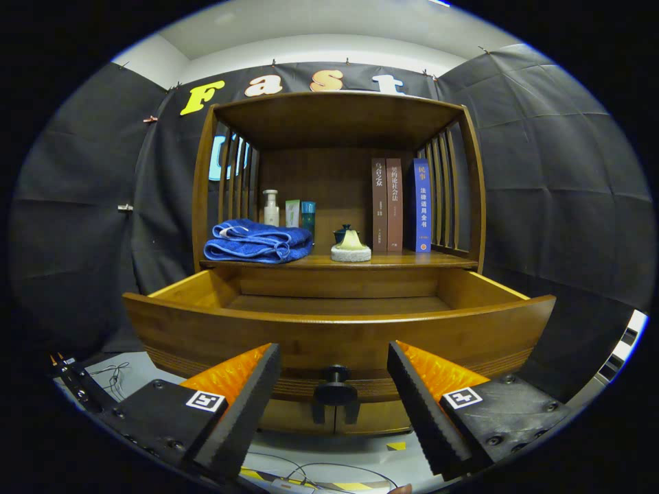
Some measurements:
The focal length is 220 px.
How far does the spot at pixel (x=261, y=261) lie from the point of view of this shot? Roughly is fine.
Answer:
36 centimetres.
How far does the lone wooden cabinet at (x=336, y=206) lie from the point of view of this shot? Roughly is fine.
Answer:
68 centimetres.
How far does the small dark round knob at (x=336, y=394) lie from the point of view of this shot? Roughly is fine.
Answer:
13 centimetres.
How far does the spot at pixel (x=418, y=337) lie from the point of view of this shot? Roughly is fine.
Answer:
16 centimetres.
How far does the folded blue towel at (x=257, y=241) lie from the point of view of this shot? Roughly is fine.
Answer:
36 centimetres.
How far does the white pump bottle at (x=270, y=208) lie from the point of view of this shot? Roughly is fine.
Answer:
58 centimetres.
